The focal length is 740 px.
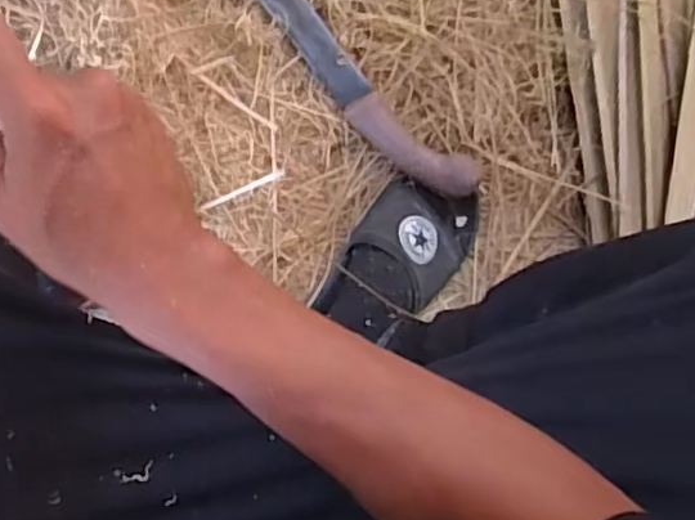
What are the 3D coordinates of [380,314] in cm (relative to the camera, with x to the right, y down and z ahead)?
(2.5, 4.5, 60.9)

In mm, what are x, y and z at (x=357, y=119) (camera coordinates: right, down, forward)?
(7, -131, 698)

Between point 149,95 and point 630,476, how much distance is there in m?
0.526

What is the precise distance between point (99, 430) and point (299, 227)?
38.8cm

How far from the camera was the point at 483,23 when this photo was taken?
69.7 centimetres

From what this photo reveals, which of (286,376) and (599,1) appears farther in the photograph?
(599,1)

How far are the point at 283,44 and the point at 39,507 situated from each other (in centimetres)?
50.1

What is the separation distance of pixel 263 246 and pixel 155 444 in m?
0.357

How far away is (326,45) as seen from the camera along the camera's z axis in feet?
2.295

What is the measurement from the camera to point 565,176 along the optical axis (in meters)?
0.745

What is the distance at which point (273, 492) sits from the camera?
0.374 m

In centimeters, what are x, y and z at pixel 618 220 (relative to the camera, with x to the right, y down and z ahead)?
(23.6, -3.4, 70.0)

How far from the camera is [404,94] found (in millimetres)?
714

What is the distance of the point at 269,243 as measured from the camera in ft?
2.294

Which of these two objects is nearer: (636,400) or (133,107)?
(133,107)

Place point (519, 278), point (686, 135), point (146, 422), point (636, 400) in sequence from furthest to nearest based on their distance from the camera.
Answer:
point (686, 135)
point (519, 278)
point (636, 400)
point (146, 422)

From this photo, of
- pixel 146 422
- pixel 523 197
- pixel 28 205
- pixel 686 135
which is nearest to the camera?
pixel 28 205

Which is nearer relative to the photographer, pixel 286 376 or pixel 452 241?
pixel 286 376

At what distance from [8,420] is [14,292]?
6.1cm

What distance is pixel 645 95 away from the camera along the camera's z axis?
2.237ft

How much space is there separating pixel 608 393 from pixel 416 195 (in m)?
0.313

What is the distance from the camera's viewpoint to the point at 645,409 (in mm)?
427

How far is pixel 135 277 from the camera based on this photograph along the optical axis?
0.284 metres
